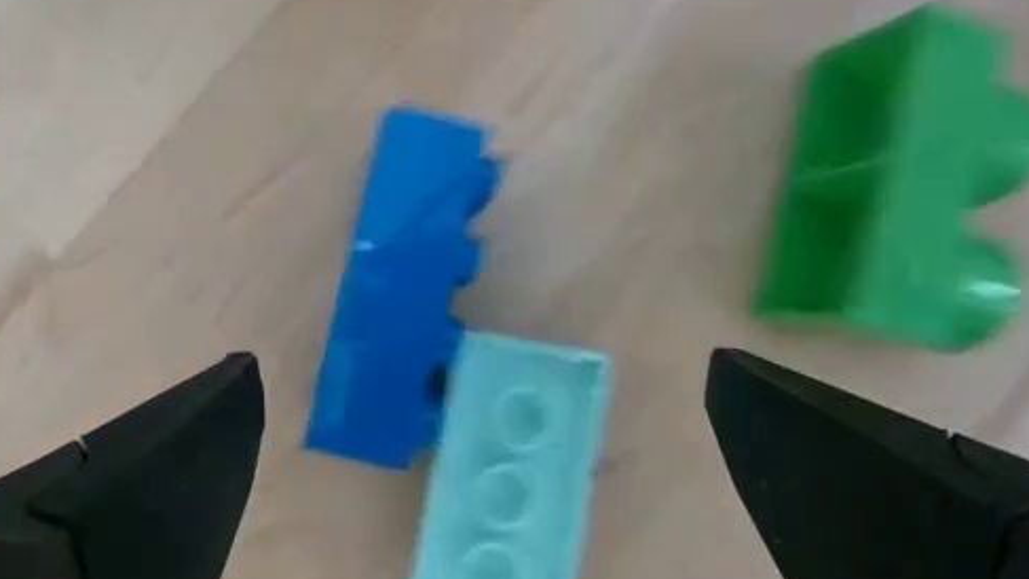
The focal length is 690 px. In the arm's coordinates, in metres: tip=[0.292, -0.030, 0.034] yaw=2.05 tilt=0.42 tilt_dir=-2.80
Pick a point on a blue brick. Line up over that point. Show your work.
Blue brick: pixel (404, 286)
Going straight down, the gripper lands at: (458, 358)
Error right in the image ≈ -0.012 m
Error up in the image ≈ 0.014 m
Image right, in the arm's axes = (cos(yaw), sin(yaw)) = (cos(2.05), sin(2.05)) = (-0.461, 0.887)
Image up, in the arm's axes = (-sin(yaw), cos(yaw)) = (-0.887, -0.461)
Move = error right · image right + error up · image up = -0.012 · (-0.461, 0.887) + 0.014 · (-0.887, -0.461) = (-0.007, -0.017) m
Goal = tip + move = (0.292, -0.030) + (-0.007, -0.017) = (0.285, -0.047) m
Length of the move = √((-0.007)² + (-0.017)²) = 0.018 m
Lined up already (within 0.02 m)? 0.018 < 0.02, so yes
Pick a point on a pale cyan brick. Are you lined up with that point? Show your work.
Pale cyan brick: pixel (508, 480)
Going straight down, the gripper lands at: (458, 358)
Error right in the image ≈ 0.010 m
Error up in the image ≈ -0.026 m
Image right, in the arm's axes = (cos(yaw), sin(yaw)) = (cos(2.05), sin(2.05)) = (-0.461, 0.887)
Image up, in the arm's axes = (-sin(yaw), cos(yaw)) = (-0.887, -0.461)
Move = error right · image right + error up · image up = 0.010 · (-0.461, 0.887) + (-0.026) · (-0.887, -0.461) = (0.018, 0.021) m
Goal = tip + move = (0.292, -0.030) + (0.018, 0.021) = (0.310, -0.009) m
Length of the move = √(0.018² + 0.021²) = 0.028 m
Lined up (within 0.02 m)? 0.028 ≥ 0.02, so no
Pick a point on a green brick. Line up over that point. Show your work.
Green brick: pixel (899, 184)
Going straight down, the gripper lands at: (458, 358)
Error right in the image ≈ 0.080 m
Error up in the image ≈ 0.033 m
Image right, in the arm's axes = (cos(yaw), sin(yaw)) = (cos(2.05), sin(2.05)) = (-0.461, 0.887)
Image up, in the arm's axes = (-sin(yaw), cos(yaw)) = (-0.887, -0.461)
Move = error right · image right + error up · image up = 0.080 · (-0.461, 0.887) + 0.033 · (-0.887, -0.461) = (-0.066, 0.056) m
Goal = tip + move = (0.292, -0.030) + (-0.066, 0.056) = (0.226, 0.026) m
Length of the move = √((-0.066)² + 0.056²) = 0.087 m
Lined up already (within 0.02 m)? 0.087 ≥ 0.02, so no
